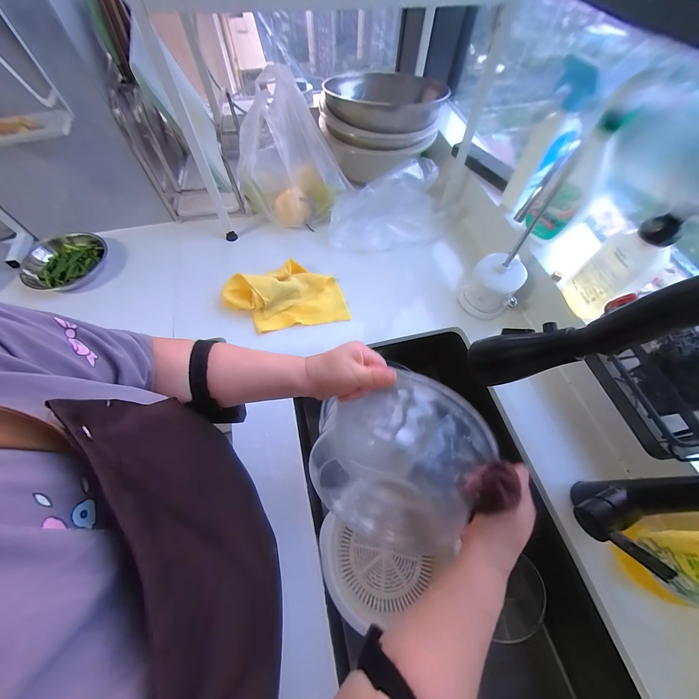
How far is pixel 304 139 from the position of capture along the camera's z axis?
0.665m

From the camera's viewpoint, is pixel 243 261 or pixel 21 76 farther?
pixel 243 261

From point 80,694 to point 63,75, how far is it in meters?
0.832

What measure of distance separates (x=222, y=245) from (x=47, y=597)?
2.428 ft

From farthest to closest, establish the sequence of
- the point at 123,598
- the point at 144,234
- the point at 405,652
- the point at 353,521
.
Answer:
the point at 144,234, the point at 353,521, the point at 405,652, the point at 123,598

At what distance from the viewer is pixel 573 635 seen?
606 mm

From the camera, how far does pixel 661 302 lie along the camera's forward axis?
0.586 ft

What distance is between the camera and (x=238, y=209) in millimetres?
742

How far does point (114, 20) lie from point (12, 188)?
398 mm

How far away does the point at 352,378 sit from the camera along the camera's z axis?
0.346m

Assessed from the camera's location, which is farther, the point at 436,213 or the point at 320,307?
the point at 436,213

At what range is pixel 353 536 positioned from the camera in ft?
1.931

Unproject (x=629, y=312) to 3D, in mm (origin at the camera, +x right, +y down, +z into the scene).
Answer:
(184, -24, 195)

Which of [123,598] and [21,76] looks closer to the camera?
[123,598]

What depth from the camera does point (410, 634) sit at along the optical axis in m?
0.276

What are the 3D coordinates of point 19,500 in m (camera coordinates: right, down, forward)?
(-0.166, 0.076, 0.150)

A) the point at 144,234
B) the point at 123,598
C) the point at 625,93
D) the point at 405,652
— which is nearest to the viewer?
the point at 123,598

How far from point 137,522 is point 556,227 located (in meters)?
0.727

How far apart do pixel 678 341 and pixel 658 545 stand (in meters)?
0.280

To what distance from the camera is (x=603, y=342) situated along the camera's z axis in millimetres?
213

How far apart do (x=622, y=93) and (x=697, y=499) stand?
0.627 m

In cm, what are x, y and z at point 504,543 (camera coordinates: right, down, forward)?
(16.7, 21.0, 32.1)

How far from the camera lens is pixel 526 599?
1.716ft
